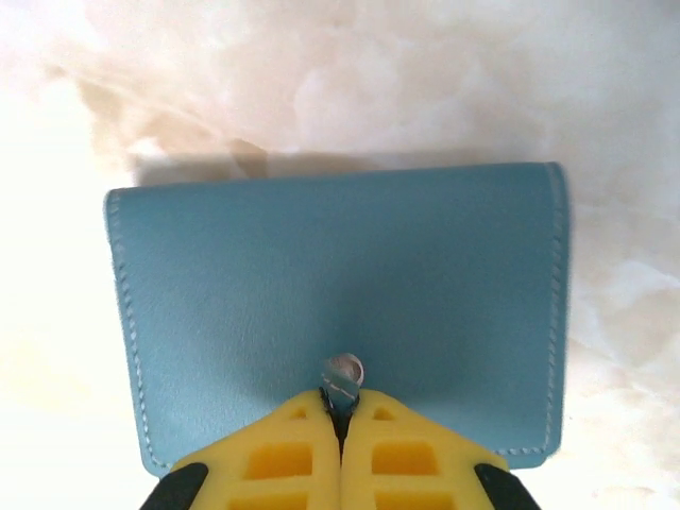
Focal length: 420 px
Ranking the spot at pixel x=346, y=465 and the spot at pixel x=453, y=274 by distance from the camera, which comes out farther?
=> The spot at pixel x=453, y=274
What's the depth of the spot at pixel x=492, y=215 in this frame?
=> 0.092 meters
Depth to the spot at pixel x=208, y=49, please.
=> 0.094 meters
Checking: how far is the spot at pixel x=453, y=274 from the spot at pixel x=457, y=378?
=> 0.025 meters
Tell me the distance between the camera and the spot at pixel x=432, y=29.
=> 0.094 meters
